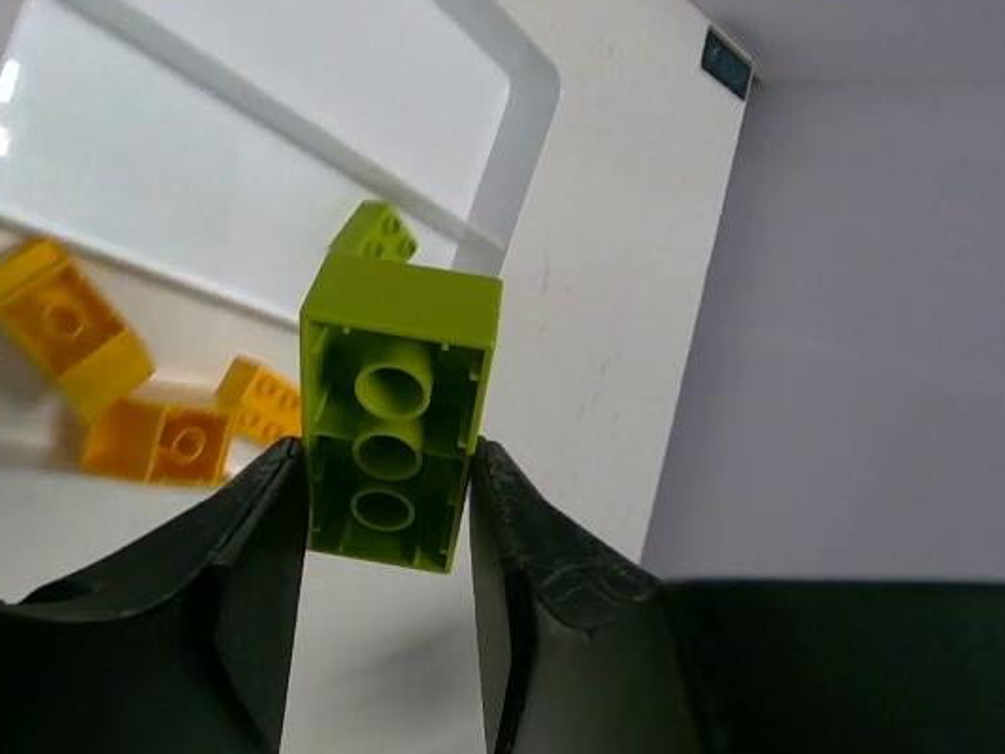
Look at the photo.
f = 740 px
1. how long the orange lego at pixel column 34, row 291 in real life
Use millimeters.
59 millimetres.
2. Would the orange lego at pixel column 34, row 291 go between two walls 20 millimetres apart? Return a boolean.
False
